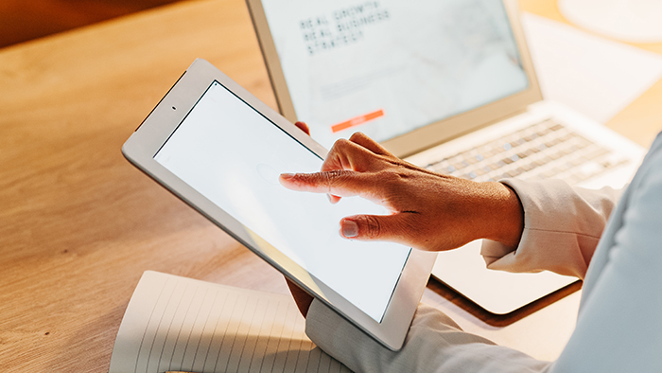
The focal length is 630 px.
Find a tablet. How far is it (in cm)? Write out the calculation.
Position in the image: (267, 213)
Edges: (162, 99), (411, 318)
Size in the image = √((411 − 162)² + (318 − 99)²) = 332 px
Actual size ≈ 22.5 cm
Distance = focal length × actual size ÷ size in the image = 630 × 22.5 ÷ 332 = 42.7 cm
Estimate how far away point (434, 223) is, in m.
0.433
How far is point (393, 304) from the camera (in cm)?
43.5
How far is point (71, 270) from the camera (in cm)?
49.6
